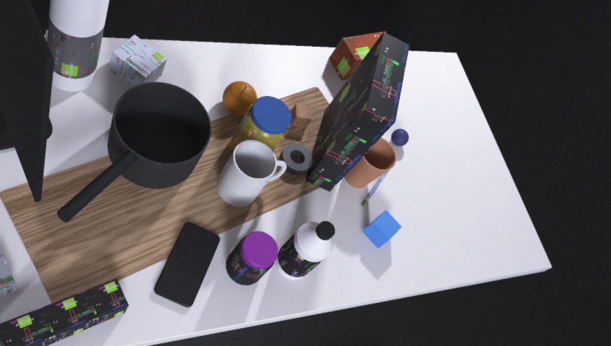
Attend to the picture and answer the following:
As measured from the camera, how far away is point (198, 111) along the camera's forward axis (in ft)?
3.678

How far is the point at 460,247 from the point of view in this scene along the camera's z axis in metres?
1.314

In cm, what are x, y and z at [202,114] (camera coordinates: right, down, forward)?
(-18.8, -10.7, 111.3)

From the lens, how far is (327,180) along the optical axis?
1.216 metres

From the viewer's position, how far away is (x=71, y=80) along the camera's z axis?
3.597ft

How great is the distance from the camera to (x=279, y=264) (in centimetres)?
110.7

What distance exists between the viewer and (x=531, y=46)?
3486 mm

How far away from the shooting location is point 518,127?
10.150 ft

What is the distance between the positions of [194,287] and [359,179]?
1.334ft

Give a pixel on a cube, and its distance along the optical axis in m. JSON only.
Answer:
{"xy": [382, 229], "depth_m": 1.195}

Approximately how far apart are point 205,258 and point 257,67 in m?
0.470

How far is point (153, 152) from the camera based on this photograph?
44.34 inches

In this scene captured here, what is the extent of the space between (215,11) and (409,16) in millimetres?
1077

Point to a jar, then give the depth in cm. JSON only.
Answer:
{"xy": [251, 258], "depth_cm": 100.2}

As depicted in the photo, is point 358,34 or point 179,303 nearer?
point 179,303

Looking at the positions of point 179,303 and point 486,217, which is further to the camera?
point 486,217

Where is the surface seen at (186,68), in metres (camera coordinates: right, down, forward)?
(-0.244, -0.214, 1.254)

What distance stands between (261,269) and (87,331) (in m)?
0.287
